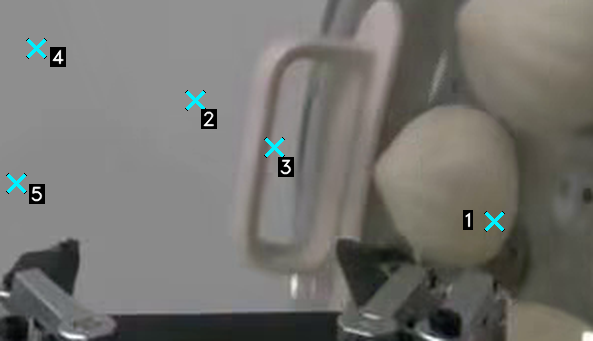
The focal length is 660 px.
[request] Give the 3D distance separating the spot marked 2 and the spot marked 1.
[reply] about 302 mm
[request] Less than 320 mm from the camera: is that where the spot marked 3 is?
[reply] no
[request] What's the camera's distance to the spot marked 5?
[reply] about 527 mm
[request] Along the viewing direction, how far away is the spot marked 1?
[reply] about 311 mm
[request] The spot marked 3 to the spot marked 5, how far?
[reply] about 223 mm
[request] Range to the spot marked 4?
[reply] about 506 mm
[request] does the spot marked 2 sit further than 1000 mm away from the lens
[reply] no
